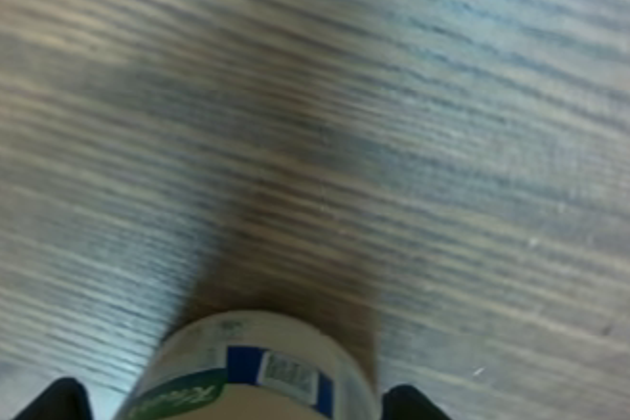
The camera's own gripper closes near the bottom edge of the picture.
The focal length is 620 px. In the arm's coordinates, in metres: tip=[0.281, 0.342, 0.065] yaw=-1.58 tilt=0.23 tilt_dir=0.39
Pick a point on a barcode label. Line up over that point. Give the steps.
Barcode label: pixel (286, 374)
Where the gripper would land: (279, 260)
Offset right in the image ≈ 0.004 m
Offset up in the image ≈ -0.011 m
Image right, in the arm's axes = (cos(yaw), sin(yaw)) = (cos(-1.58), sin(-1.58)) = (-0.009, -1.000)
Image up, in the arm's axes = (-sin(yaw), cos(yaw)) = (1.000, -0.009)
Move = offset right × image right + offset up × image up = 0.004 × (-0.009, -1.000) + (-0.011) × (1.000, -0.009) = (-0.011, -0.004) m
Goal = tip + move = (0.281, 0.342) + (-0.011, -0.004) = (0.270, 0.338) m
Length of the move = √((-0.011)² + (-0.004)²) = 0.012 m
Lined up before the move (within 0.02 m)? 0.012 < 0.02, so yes
